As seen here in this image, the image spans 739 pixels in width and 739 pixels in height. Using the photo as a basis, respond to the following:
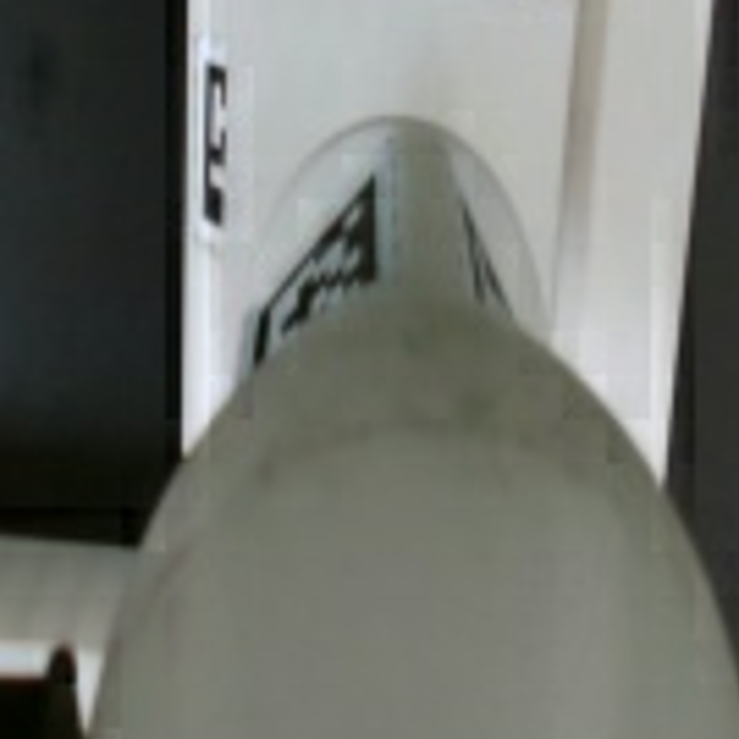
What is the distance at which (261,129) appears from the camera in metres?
0.15

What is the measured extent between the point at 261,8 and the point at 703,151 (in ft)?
0.38

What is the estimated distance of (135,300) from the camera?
0.690 feet

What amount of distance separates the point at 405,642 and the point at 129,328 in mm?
159

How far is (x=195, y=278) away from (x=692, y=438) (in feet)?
0.41

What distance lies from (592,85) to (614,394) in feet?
0.12

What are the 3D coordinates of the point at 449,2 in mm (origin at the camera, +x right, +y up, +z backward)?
(14, 36, -151)

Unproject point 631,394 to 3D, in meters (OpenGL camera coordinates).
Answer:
(0.056, -0.003, -0.187)

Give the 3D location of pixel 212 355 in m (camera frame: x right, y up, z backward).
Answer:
(-0.036, 0.002, -0.200)

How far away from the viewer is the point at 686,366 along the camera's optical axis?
8.61 inches

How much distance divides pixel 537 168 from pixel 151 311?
101mm

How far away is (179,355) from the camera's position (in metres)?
0.21

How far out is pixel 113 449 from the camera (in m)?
0.22

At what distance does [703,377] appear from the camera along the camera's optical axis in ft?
0.72

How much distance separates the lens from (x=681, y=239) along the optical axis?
0.18 m

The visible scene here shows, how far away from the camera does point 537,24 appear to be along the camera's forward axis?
0.499ft

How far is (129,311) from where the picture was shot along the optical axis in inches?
8.29

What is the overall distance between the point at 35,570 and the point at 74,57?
0.07m
